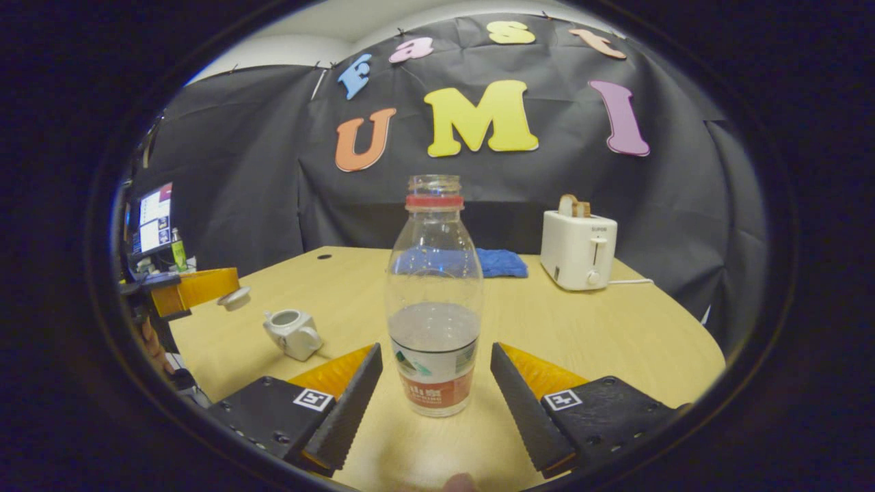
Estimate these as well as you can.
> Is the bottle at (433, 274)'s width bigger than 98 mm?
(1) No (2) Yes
1
